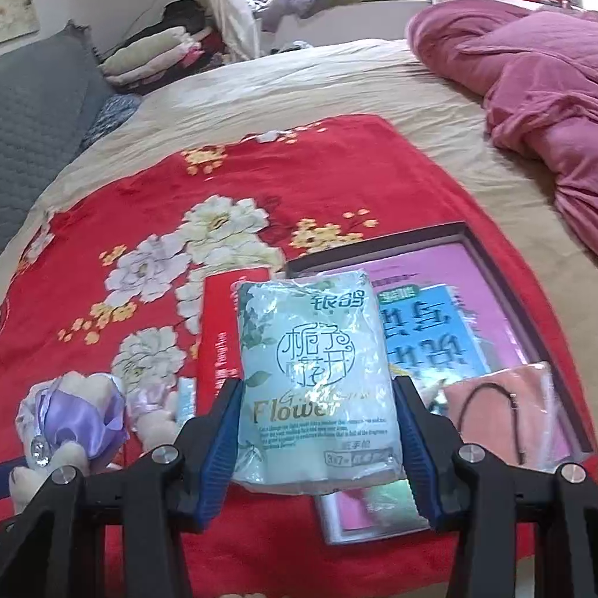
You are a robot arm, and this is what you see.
How wide is the pale green tissue pack from the gripper's point of view?
Answer:
4.6cm
How far off is the pale green tissue pack from whoever took this picture?
Answer:
10.0cm
